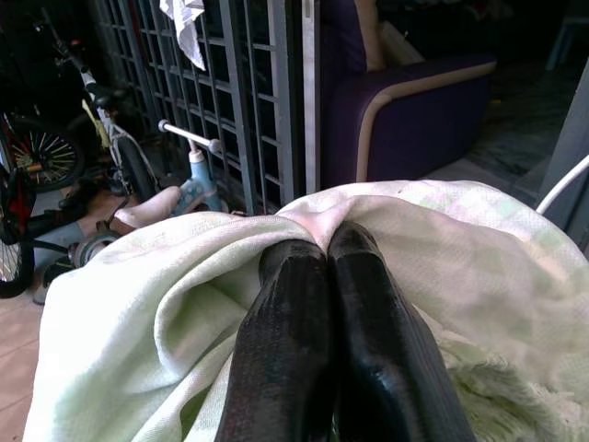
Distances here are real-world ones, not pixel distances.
- From the spot at pixel (570, 388), how far is the spot at pixel (94, 240)?
- roughly 1.33 meters
- distance camera the spot at pixel (252, 187)
- It's 1.30 meters away.
- Who is nearer to the camera, the spot at pixel (223, 94) or the spot at pixel (570, 388)?
- I'd say the spot at pixel (570, 388).
- What distance separates the spot at pixel (525, 227) from the camera?
- Depth: 0.13 meters.
- Does the spot at pixel (94, 240) lie farther from the camera than the spot at pixel (83, 335)? (yes/no)
- Yes.
- Quick check: how far is the spot at pixel (215, 205) from the spot at pixel (223, 94)?
- Just about 0.39 meters.
